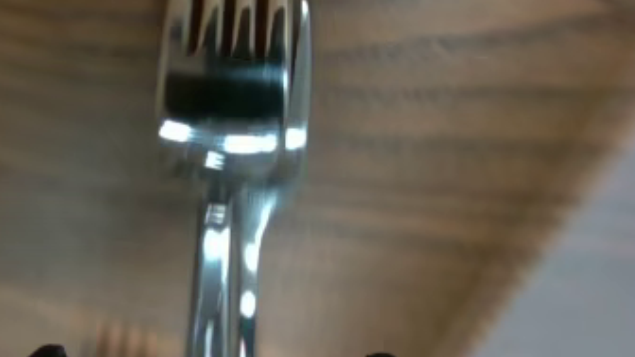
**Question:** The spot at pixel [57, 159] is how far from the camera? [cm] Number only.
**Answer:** 14.3

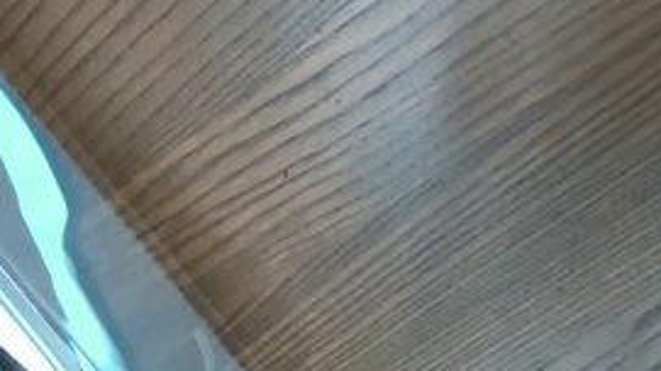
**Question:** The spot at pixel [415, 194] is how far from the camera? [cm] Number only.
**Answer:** 32.3

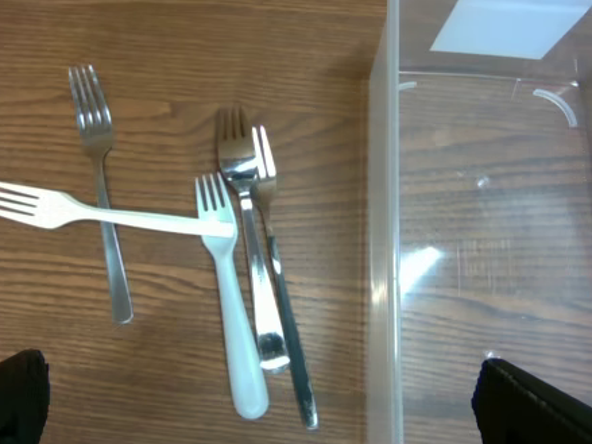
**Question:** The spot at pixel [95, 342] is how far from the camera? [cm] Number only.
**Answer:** 27.9

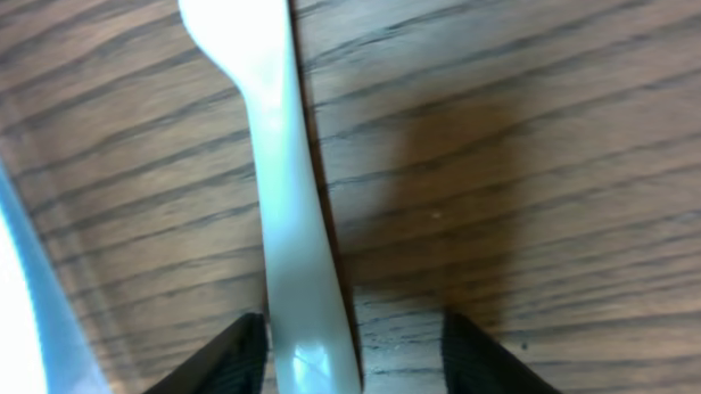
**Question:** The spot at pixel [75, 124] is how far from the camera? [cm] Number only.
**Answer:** 9.5

